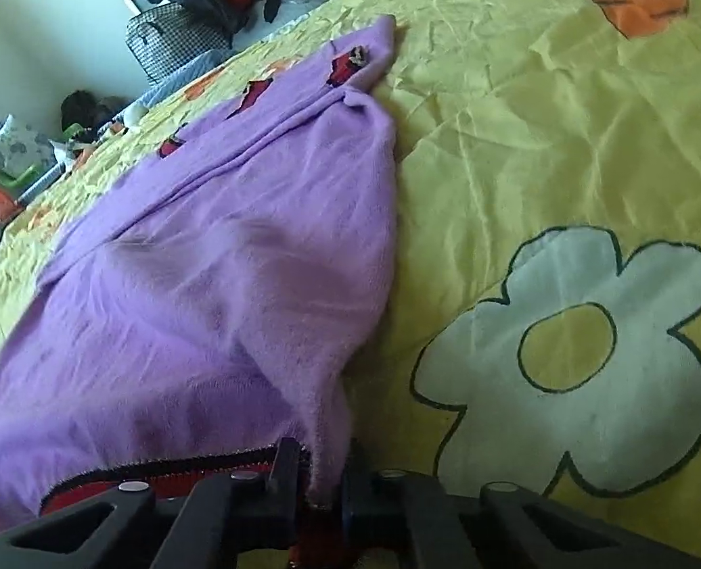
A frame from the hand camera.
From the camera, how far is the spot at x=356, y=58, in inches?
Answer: 16.5 in.
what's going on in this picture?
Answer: a dark gripper is pinching the corner of a purple cloth with red patches, which is spread out on a yellow sheet with a big white flower print.
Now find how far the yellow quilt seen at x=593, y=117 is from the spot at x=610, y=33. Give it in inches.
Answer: 4.1 in.
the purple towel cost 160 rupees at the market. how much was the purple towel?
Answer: it was 160 rupees.
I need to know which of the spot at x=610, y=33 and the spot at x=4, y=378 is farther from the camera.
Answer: The spot at x=4, y=378.
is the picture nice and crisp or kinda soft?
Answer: it's a bit soft, with the finer details looking slightly smeared.
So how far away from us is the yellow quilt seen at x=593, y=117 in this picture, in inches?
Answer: 8.2 in.
